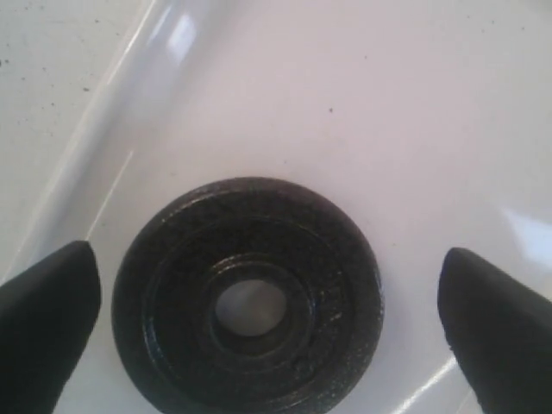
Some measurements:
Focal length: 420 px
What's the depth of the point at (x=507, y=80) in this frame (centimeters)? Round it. 16cm
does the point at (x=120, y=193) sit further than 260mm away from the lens No
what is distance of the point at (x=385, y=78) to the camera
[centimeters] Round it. 15cm
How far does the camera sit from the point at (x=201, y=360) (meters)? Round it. 0.13m
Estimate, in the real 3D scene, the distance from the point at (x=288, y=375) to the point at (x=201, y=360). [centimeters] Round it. 3cm
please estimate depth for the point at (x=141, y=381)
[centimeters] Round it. 13cm
